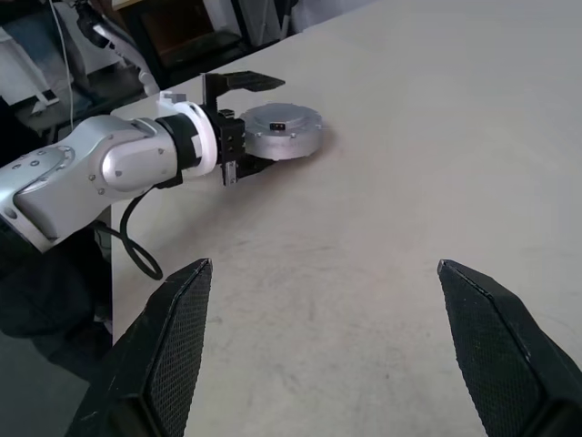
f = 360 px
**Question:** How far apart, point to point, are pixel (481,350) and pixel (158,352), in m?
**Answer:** About 0.069 meters.

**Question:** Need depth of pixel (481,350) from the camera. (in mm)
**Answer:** Around 80 millimeters.

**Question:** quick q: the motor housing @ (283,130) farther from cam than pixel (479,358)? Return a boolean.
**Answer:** true

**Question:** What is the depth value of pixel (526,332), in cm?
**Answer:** Pixel (526,332) sits about 7.0 centimeters away.

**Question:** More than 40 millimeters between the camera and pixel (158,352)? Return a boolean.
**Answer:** true

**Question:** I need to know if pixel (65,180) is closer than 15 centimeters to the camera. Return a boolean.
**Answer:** false

